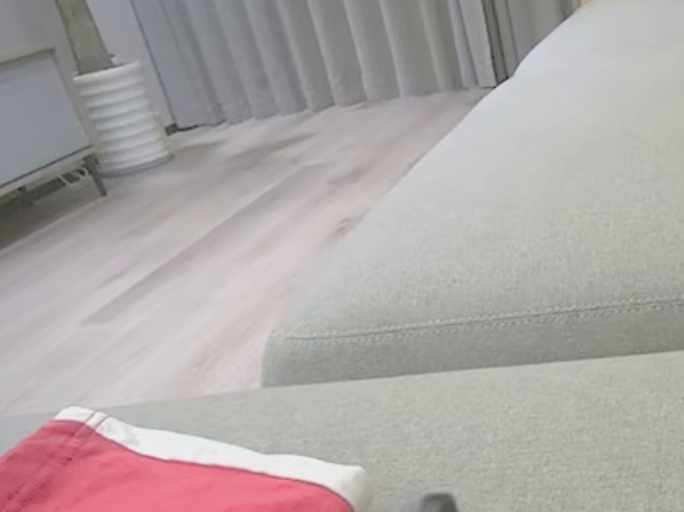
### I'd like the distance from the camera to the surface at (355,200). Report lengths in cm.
The depth is 254.2 cm.

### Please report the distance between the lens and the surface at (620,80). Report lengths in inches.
Roughly 49.5 in from the viewpoint.

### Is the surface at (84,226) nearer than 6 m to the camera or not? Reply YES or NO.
YES

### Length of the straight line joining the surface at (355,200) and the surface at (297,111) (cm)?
Around 185.0 cm, point to point.

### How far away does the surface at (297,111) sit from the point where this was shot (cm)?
Somewhere near 431.2 cm.

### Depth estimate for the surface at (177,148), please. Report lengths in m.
About 4.083 m.

